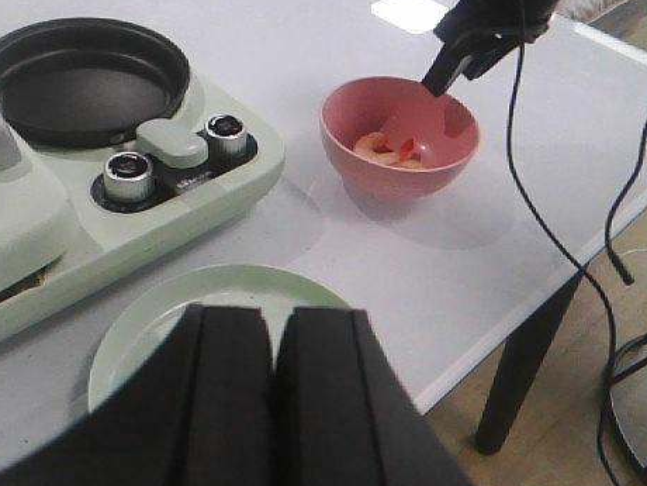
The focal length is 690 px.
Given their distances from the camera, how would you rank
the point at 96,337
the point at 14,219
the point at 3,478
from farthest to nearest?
the point at 96,337
the point at 14,219
the point at 3,478

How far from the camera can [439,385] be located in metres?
0.470

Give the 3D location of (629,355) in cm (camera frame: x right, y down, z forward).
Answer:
(64.9, 23.7, 154.8)

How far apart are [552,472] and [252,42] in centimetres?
100.4

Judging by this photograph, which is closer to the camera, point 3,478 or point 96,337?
point 3,478

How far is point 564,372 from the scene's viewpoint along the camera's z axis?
4.962ft

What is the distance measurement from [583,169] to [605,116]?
0.106 meters

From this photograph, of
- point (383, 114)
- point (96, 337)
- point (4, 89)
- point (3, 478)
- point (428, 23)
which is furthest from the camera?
point (428, 23)

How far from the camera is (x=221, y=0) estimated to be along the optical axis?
818 mm

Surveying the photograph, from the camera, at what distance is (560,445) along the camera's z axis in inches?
54.65

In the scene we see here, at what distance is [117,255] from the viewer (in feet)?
1.437

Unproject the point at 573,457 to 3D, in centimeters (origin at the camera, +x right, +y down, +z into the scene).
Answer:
(46.8, 40.1, 137.5)

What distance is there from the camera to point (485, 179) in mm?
632

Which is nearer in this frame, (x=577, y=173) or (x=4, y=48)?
(x=4, y=48)

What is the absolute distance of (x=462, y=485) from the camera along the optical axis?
7.7 cm

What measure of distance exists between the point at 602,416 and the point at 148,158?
1.240m

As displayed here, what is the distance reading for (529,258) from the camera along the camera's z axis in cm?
56.8

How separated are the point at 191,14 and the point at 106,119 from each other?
30.6cm

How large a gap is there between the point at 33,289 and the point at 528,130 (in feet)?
1.632

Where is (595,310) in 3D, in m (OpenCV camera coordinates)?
(0.622, 0.152, 1.653)

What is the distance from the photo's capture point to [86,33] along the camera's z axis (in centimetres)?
58.7

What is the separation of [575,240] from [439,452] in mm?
545

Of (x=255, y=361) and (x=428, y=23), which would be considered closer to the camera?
(x=255, y=361)
